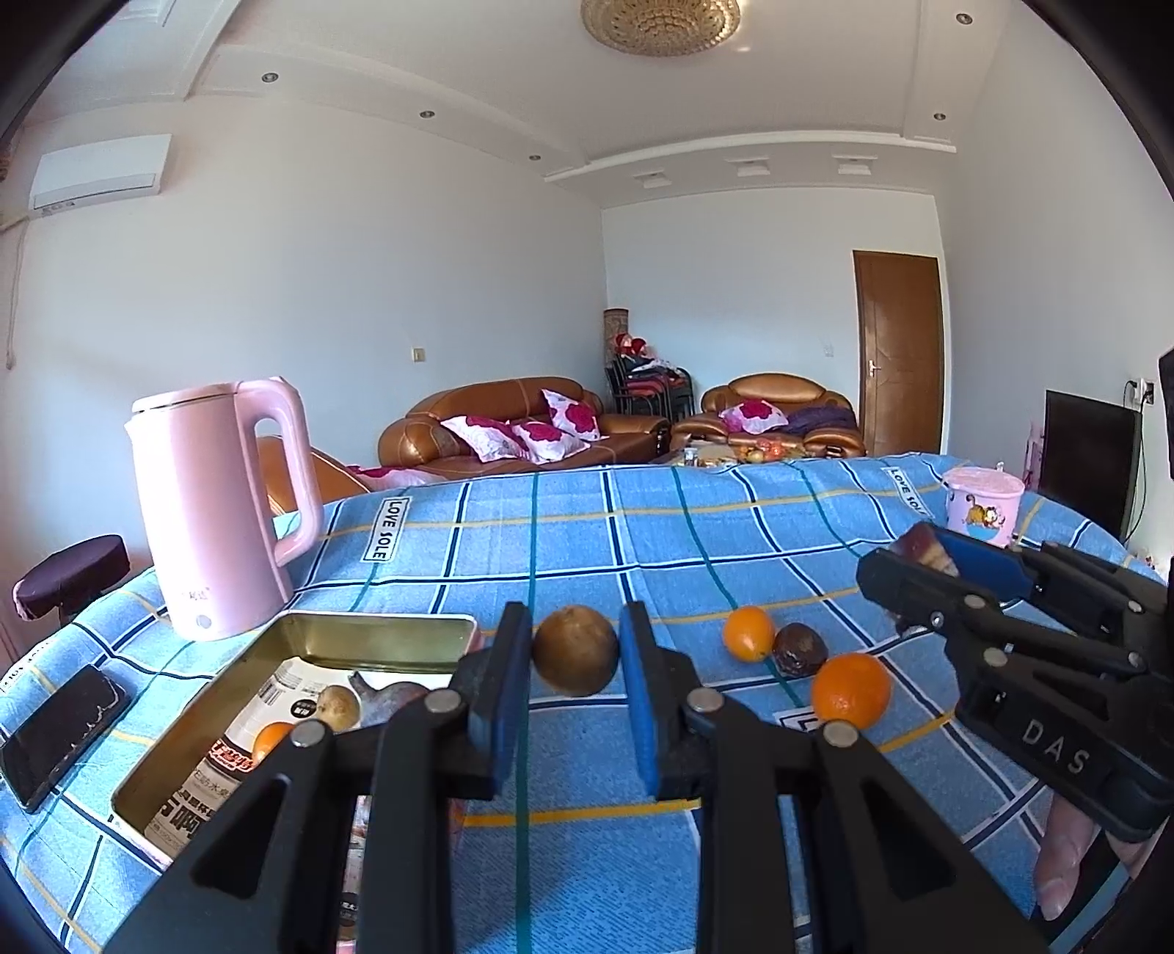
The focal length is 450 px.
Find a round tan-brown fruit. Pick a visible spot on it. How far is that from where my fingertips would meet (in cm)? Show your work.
Where the fingertips would meet: at (573, 618), depth ≈ 13.1 cm
Round tan-brown fruit: at (577, 647), depth ≈ 11.8 cm
Ahead = object depth - fingertip depth = 11.8 - 13.1 = -1.3 cm
Right of the fingertips ≈ 0.1 cm
Down from the fingertips ≈ 0.5 cm
Straight-line distance = sqrt(ahead^2 + right^2 + down^2) = sqrt((-1.3)^2 + 0.1^2 + 0.5^2) = 1.4 cm
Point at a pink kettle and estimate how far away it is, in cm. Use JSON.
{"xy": [218, 551], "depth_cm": 28.9}
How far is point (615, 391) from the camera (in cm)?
415.0
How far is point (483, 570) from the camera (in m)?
0.396
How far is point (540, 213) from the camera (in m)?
3.440
